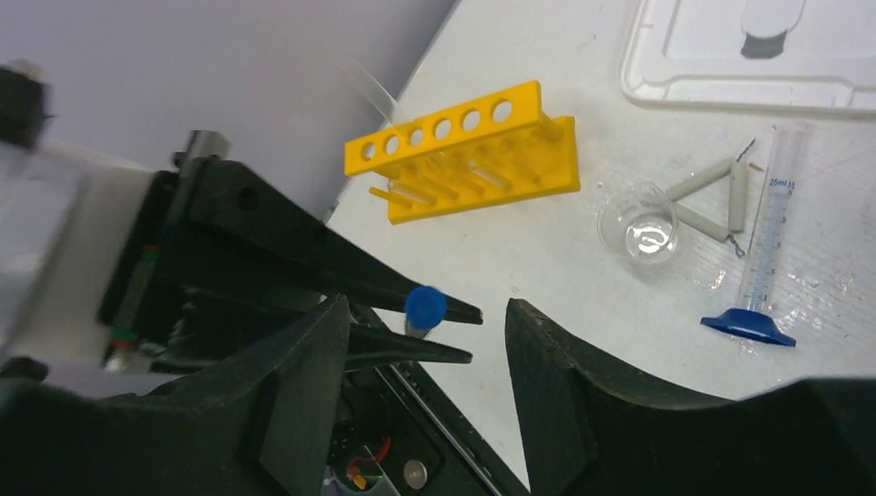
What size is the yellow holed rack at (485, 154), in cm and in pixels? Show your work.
True span ≈ 24.2 cm
Edge pixels: (346, 173), (573, 132)
Span in the image = sqrt((573 - 346)^2 + (173 - 132)^2) = 231 px
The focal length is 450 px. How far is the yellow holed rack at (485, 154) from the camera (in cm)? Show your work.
Depth = focal length * true span / span in the image = 450 * 24.2 / 231 = 47.1 cm
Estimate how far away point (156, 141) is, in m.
0.47
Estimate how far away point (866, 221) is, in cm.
31.8
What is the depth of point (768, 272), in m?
0.32
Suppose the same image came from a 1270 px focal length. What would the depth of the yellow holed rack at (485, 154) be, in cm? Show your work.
Depth = focal length * true span / span in the image = 1270 * 24.2 / 231 = 133.0 cm
